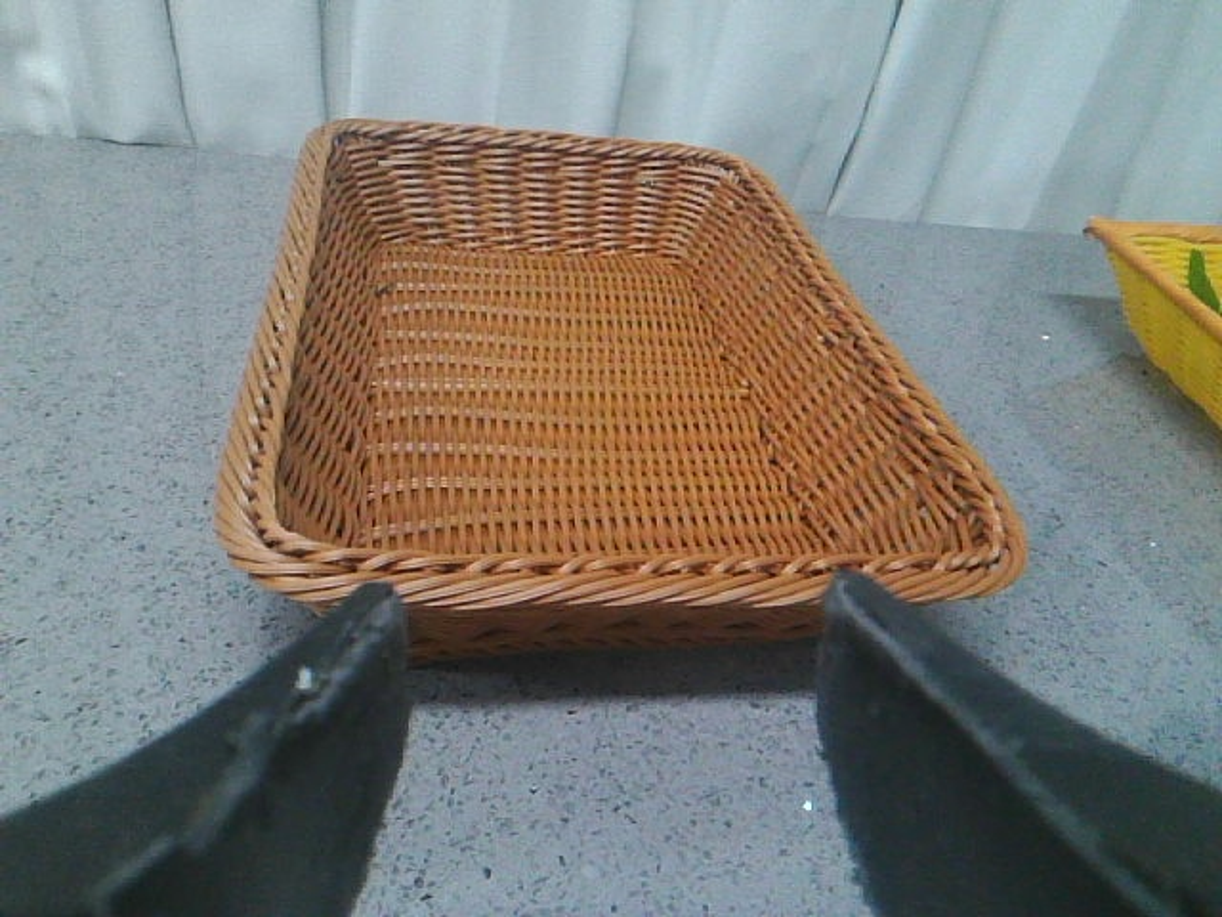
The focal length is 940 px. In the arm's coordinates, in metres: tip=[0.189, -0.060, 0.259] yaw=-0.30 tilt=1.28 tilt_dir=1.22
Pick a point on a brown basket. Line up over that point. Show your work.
Brown basket: at (631, 575)
Spot straight below the gripper: below the picture
Gap right in the picture ≈ 0.024 m
Gap up in the picture ≈ 0.106 m
Picture right, in the arm's axes = (cos(yaw), sin(yaw)) = (cos(-0.30), sin(-0.30)) = (0.955, -0.296)
Picture up, in the arm's axes = (-sin(yaw), cos(yaw)) = (0.296, 0.955)
Move = gap right × picture right + gap up × picture up = 0.024 × (0.955, -0.296) + 0.106 × (0.296, 0.955) = (0.054, 0.094) m
Goal = tip + move = (0.189, -0.060) + (0.054, 0.094) = (0.243, 0.034) m
Distance to move = √(0.054² + 0.094²) = 0.108 m
Lined up to begin with (within 0.02 m)? 0.108 ≥ 0.02, so no
